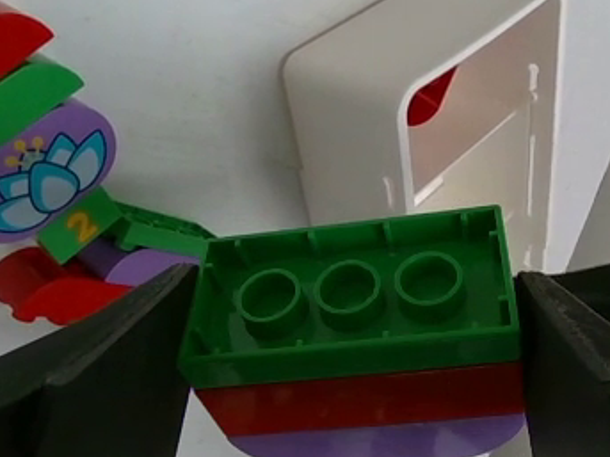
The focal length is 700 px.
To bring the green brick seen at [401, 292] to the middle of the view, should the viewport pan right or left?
right

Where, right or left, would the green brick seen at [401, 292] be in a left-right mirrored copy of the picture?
left

